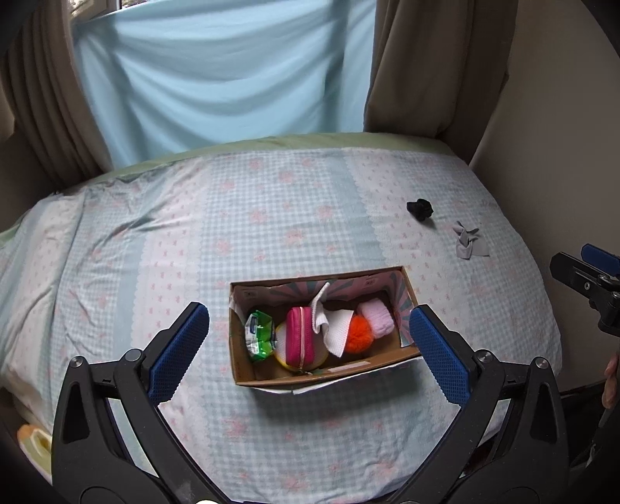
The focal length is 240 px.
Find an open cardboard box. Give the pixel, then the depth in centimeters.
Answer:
(244, 372), 32.8 centimeters

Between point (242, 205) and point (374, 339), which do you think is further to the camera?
point (242, 205)

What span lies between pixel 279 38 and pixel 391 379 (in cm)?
109.4

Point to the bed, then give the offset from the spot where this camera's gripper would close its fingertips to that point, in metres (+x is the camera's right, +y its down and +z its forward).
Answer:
(271,217), offset (-0.095, -0.088, 0.457)

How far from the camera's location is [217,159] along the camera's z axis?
702 millimetres

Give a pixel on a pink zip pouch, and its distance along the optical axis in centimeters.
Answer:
[298, 344], 34.0 centimeters

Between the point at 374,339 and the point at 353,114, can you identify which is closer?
the point at 374,339

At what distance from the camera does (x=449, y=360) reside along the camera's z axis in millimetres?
69

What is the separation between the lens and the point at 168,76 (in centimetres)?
65.6

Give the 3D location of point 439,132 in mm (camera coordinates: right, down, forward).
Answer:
(571, -470, 865)

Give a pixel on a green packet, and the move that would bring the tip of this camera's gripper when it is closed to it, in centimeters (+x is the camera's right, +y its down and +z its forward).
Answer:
[259,336], offset (-8.7, 13.4, 25.0)

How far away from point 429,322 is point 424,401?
1.361 ft

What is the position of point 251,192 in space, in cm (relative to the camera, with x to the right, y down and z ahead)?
(-16.1, -12.6, 63.2)

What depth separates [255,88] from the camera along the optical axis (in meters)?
0.811

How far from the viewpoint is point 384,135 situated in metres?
0.847

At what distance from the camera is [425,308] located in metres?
0.101

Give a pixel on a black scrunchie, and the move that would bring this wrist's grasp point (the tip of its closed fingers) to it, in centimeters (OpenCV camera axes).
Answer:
(420, 209), offset (29.4, -11.2, 45.6)

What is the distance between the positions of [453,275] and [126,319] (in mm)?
790

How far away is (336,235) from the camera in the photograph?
0.566 m

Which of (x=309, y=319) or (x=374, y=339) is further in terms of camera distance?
(x=374, y=339)

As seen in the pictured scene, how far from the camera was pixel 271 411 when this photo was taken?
1.107 ft

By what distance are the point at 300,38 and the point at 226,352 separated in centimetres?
102.2

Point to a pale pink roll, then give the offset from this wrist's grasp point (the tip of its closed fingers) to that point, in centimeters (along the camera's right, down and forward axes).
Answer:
[375, 319], offset (12.1, 11.3, 28.0)
